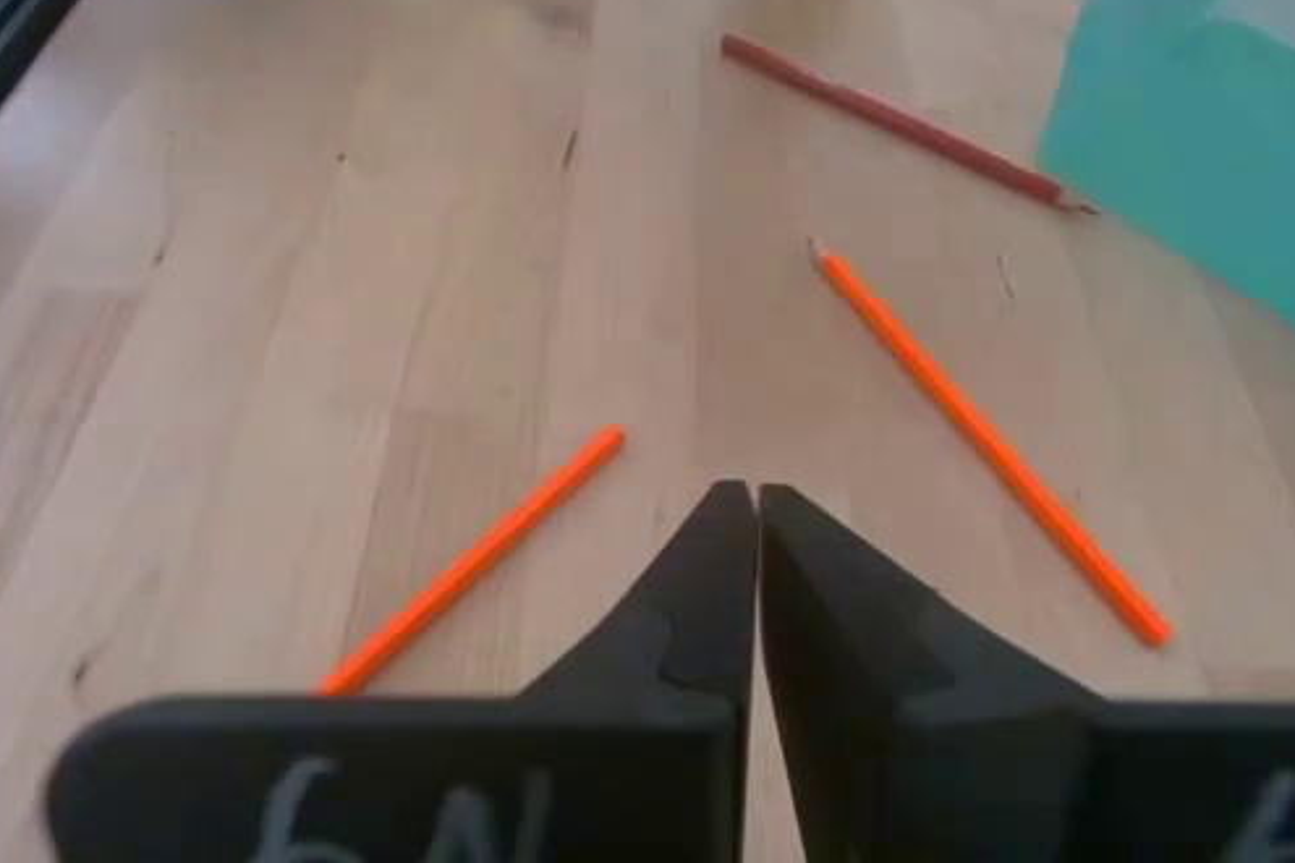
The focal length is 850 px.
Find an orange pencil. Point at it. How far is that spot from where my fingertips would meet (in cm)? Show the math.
Where the fingertips would meet: pixel (765, 535), depth ≈ 10.9 cm
Orange pencil: pixel (1121, 597), depth ≈ 23.8 cm
Forward = object depth - fingertip depth = 23.8 - 10.9 = 12.9 cm
Right of the fingertips ≈ 11.3 cm
Down from the fingertips ≈ 4.0 cm
Straight-line distance = √(forward² + right² + down²) = √(12.9² + 11.3² + 4.0²) = 17.6 cm
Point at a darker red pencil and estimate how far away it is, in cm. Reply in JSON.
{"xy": [749, 53], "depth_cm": 37.8}
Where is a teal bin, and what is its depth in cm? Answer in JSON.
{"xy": [1285, 118], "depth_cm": 26.9}
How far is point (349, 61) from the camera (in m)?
0.371
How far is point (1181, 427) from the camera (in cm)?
27.7
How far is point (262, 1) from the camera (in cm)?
39.5
